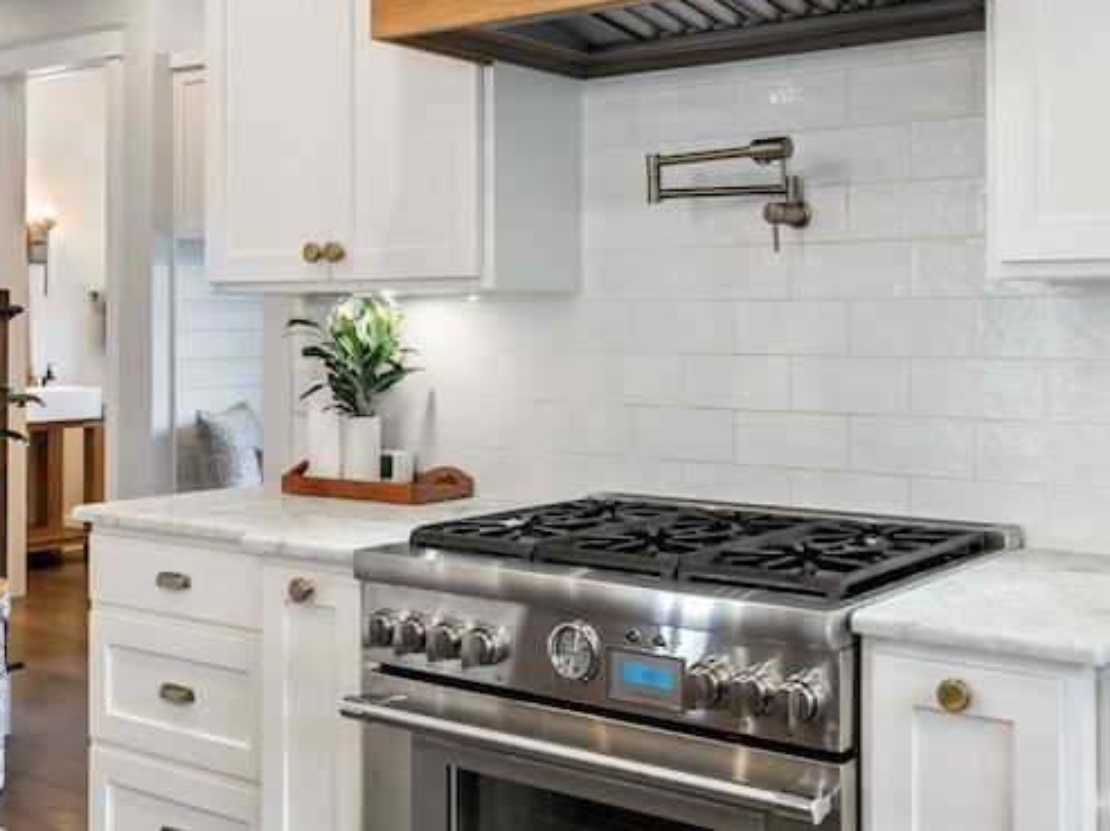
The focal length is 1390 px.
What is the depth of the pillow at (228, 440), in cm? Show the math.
Edges: (237, 402), (237, 487)
True size ≈ 33.5 cm
Size in pixels = 487 - 402 = 85 px
Depth = focal length * true size / size in pixels = 1390 * 33.5 / 85 = 547.8 cm
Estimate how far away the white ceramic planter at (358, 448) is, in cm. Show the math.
Edges: (360, 416), (360, 481)
True size ≈ 14.6 cm
Size in pixels = 481 - 416 = 65 px
Depth = focal length * true size / size in pixels = 1390 * 14.6 / 65 = 312.2 cm
